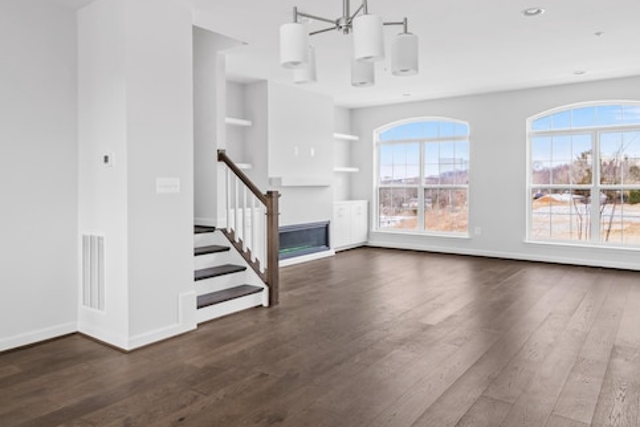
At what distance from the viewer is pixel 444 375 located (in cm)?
296

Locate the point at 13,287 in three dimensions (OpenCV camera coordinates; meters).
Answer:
(-2.23, 0.54, 3.63)

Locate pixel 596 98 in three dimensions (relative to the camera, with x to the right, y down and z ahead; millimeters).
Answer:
(3888, -1605, 6763)

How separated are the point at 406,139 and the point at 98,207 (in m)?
6.05

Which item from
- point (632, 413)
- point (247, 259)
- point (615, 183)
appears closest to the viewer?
point (632, 413)

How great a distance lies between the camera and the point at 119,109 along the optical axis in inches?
143

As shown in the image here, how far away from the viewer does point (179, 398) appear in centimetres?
271

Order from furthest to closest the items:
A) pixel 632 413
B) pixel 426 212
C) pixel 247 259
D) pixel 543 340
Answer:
1. pixel 426 212
2. pixel 247 259
3. pixel 543 340
4. pixel 632 413

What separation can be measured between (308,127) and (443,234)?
9.61 ft

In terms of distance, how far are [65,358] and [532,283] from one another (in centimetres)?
488

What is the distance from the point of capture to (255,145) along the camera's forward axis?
280 inches

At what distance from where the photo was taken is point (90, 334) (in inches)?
154

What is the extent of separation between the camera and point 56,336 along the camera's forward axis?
3871 mm

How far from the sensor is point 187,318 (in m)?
3.99

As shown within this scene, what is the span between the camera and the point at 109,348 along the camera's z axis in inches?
143

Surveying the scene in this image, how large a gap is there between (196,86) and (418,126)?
4487 millimetres

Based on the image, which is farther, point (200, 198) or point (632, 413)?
point (200, 198)

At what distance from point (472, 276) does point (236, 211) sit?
3125 mm

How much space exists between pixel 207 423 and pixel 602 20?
15.0 feet

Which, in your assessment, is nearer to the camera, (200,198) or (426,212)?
(200,198)

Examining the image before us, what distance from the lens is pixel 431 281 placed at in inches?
230

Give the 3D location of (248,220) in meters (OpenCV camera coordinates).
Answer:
(-0.73, 0.08, 5.05)
